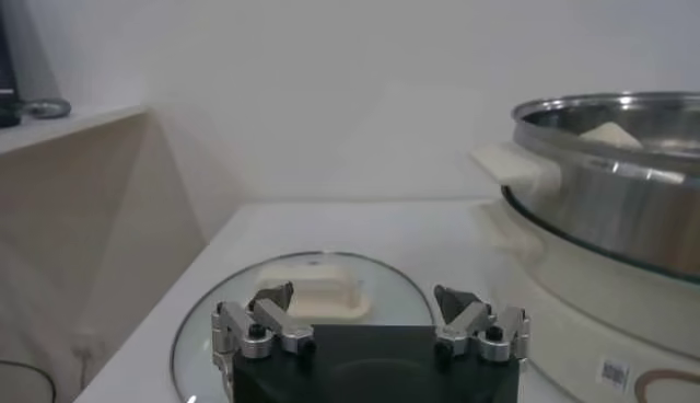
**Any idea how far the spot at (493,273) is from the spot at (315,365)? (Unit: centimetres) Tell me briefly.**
Around 39.4 centimetres.

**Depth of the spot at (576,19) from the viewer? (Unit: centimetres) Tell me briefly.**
Maybe 56.6 centimetres.

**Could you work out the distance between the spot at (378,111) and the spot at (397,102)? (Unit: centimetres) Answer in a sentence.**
I'd say 3.6 centimetres.

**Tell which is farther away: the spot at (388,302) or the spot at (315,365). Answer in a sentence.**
That's the spot at (388,302).

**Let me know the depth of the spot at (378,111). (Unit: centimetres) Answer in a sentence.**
The spot at (378,111) sits about 64.4 centimetres away.

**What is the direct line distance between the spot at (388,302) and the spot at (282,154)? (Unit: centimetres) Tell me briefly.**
37.8 centimetres

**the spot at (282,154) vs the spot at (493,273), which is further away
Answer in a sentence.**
The spot at (282,154) is the more distant one.

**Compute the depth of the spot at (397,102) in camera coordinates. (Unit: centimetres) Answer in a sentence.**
The camera is 63.5 centimetres from the spot at (397,102).

